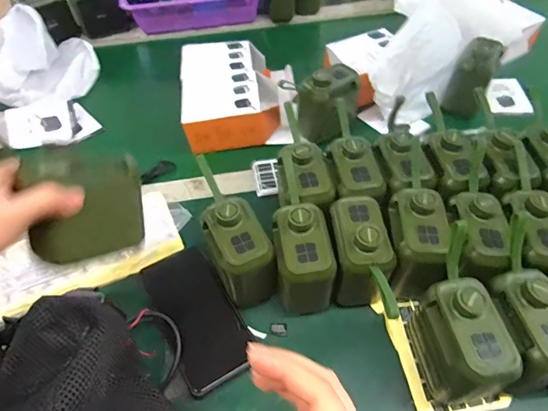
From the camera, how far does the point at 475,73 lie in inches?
22.31

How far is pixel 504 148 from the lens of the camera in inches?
17.76

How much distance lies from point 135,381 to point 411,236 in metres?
0.28

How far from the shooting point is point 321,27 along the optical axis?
2.834ft

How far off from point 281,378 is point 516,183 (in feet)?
1.16

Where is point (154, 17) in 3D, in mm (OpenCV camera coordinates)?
(-231, -362, 784)

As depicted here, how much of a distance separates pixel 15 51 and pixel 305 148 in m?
0.55

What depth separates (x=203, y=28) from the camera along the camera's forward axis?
828mm

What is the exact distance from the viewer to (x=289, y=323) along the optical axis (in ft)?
1.40

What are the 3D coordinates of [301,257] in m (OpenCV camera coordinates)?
(0.026, 0.049, 0.372)

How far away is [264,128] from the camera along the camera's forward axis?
0.59 m

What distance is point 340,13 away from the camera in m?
0.85

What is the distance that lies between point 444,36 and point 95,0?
635 millimetres

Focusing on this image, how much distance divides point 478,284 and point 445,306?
34 millimetres

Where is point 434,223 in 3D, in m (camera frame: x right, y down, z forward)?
(0.155, 0.017, 0.380)

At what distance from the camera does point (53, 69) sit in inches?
30.73

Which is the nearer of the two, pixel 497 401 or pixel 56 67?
pixel 497 401

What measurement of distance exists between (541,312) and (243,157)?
0.42m

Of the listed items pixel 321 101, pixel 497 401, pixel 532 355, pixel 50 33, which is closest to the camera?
pixel 532 355

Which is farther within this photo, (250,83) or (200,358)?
(250,83)

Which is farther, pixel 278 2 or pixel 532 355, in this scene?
pixel 278 2

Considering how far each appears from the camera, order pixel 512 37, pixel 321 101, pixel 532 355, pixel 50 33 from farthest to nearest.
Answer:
pixel 50 33 → pixel 512 37 → pixel 321 101 → pixel 532 355

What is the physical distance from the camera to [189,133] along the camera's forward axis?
0.57 meters
